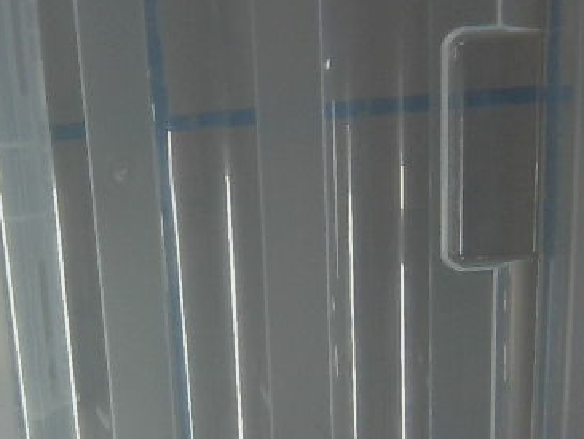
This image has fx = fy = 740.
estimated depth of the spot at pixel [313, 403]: 47.8cm
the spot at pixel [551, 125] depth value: 47.1cm
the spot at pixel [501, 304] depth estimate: 48.3cm
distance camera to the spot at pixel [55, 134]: 43.7cm
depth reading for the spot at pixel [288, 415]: 47.8cm
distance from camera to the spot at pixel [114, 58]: 43.7cm
